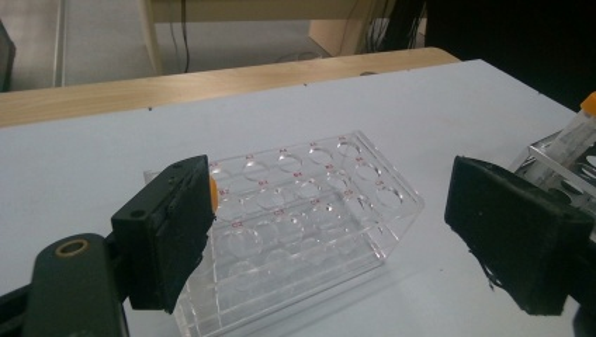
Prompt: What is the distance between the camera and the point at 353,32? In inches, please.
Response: 70.6 inches

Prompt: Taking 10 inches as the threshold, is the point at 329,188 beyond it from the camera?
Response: No

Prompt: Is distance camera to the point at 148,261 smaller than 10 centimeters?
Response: Yes

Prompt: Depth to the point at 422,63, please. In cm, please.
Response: 58.8 centimeters

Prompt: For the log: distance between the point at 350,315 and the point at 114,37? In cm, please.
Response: 234.2 centimeters

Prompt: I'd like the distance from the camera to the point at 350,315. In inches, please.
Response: 8.2 inches

